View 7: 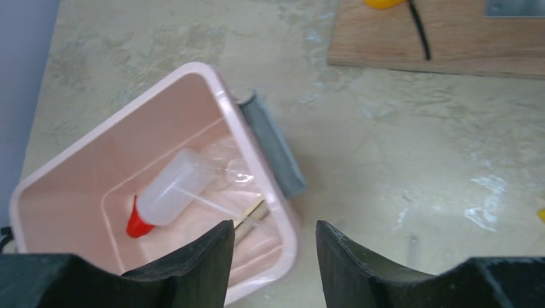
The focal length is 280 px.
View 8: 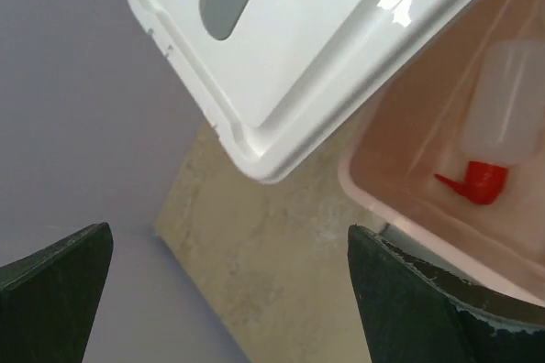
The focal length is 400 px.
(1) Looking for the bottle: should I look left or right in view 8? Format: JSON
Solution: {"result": "right"}
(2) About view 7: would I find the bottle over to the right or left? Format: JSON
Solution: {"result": "left"}
